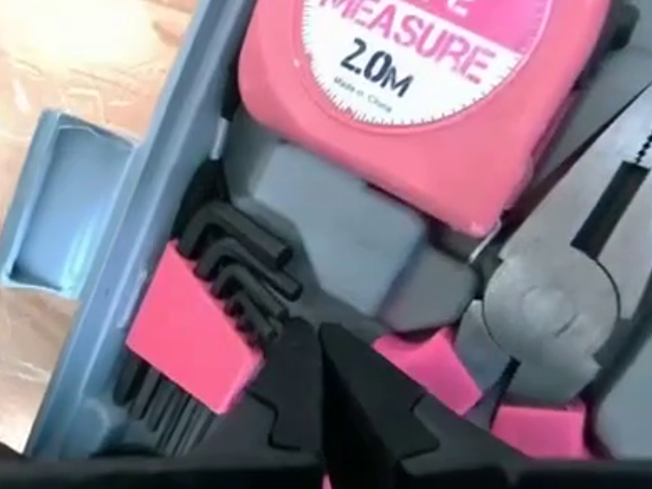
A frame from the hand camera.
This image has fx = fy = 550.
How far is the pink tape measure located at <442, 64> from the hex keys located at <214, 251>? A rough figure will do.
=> 64 mm
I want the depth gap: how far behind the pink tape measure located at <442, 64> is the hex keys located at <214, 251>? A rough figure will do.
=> 26 mm
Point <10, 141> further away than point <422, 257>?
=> Yes
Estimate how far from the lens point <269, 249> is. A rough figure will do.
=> 121 mm
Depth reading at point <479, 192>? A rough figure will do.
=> 100 mm
